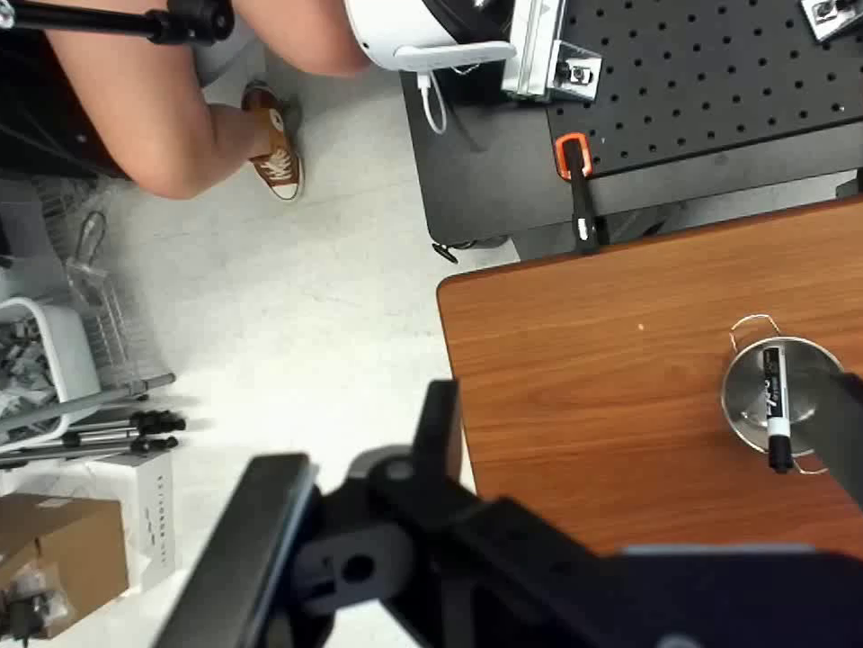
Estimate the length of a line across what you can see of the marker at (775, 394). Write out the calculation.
True size ~ 10.6 cm
Edges: (772, 346), (781, 474)
Size in the image = sqrt((781 - 772)**2 + (474 - 346)**2) = 128 px
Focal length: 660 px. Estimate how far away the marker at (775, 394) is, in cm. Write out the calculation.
Depth = focal length * true size / size in the image = 660 * 10.6 / 128 = 54.7 cm
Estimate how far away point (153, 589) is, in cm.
177.3
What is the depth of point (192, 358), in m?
1.670
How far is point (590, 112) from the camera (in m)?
0.612
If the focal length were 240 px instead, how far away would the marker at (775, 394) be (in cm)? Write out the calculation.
Depth = focal length * true size / size in the image = 240 * 10.6 / 128 = 19.9 cm
